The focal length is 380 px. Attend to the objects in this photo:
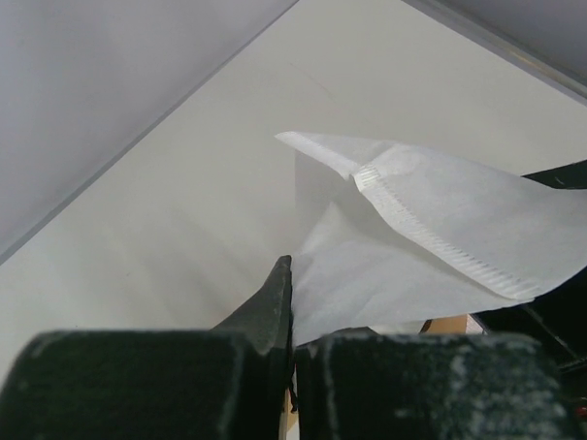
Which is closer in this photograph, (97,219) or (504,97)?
(504,97)

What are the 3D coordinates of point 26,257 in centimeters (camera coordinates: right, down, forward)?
(-43.1, 6.0, 61.4)

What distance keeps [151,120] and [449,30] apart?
529mm

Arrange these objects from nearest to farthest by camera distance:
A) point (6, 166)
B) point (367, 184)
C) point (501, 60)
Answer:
point (367, 184)
point (6, 166)
point (501, 60)

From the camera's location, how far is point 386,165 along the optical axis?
117 mm

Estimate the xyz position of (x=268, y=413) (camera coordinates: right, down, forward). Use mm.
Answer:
(-4, 31, 60)

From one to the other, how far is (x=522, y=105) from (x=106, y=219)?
26.31 inches

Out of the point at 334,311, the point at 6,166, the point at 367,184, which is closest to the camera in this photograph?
the point at 334,311

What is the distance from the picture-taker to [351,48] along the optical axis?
0.644 metres

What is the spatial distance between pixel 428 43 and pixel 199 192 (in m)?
0.449

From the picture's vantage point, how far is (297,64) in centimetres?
65.3

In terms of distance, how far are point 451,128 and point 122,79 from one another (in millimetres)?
503

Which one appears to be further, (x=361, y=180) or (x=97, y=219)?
(x=97, y=219)

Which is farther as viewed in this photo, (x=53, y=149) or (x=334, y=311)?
(x=53, y=149)

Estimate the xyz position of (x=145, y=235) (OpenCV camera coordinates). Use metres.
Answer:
(-0.230, 0.023, 0.590)

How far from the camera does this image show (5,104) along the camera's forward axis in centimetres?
48.7

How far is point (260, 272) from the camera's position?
0.537 m

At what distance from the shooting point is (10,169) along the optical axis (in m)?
0.548

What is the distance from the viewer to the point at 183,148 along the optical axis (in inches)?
24.87

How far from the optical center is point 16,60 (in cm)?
46.3

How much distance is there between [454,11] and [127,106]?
1.914 feet

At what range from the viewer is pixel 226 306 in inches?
20.84
